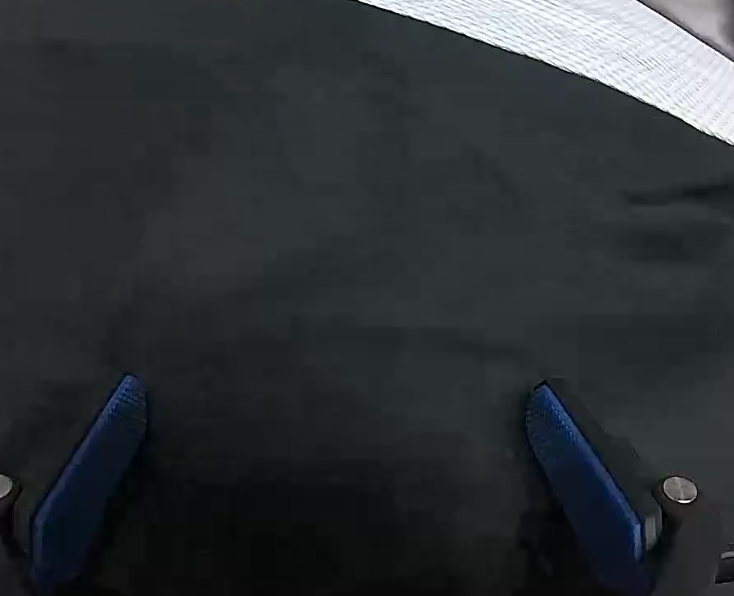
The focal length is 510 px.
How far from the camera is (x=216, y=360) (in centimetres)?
11.8

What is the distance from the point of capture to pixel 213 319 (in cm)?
12.3

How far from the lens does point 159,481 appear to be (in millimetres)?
101

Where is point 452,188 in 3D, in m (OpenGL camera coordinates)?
(0.028, 0.035, -0.160)

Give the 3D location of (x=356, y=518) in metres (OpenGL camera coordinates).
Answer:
(-0.002, -0.048, -0.103)

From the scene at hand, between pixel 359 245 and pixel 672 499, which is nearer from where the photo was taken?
pixel 672 499

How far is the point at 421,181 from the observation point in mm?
160

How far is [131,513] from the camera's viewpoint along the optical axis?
3.74 inches

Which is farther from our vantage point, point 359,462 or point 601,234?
point 601,234

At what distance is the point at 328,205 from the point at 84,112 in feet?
0.327

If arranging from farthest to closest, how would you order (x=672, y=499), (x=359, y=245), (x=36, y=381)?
(x=359, y=245) > (x=36, y=381) > (x=672, y=499)

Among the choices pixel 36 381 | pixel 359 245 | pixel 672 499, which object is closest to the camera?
pixel 672 499

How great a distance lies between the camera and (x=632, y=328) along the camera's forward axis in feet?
0.462

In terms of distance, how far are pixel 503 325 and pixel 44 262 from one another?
130 mm

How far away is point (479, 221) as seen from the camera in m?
0.154

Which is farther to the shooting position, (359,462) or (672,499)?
(359,462)

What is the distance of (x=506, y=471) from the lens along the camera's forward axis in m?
0.113

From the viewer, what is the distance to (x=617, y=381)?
13.0 centimetres

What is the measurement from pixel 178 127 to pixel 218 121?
0.047 feet

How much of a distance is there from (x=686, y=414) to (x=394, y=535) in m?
0.093

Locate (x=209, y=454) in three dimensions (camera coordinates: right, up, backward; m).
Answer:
(-0.035, -0.036, -0.106)

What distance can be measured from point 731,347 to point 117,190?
8.26 inches

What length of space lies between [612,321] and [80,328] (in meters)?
0.150
